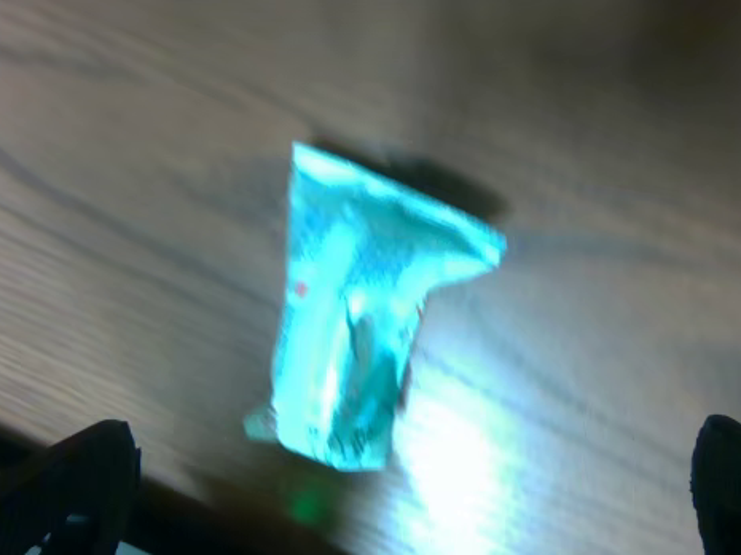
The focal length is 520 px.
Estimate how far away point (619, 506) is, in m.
0.215
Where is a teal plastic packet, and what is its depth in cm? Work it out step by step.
Position in the image: (386, 244)
Endpoints: (305, 455), (403, 187)
Apparent size = √((403 - 305)² + (455 - 187)²) = 285 px
Physical size ≈ 10.6 cm
Depth = focal length × physical size / apparent size = 520 × 10.6 / 285 = 19.3 cm
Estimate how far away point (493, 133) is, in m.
0.197
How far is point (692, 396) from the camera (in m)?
0.200
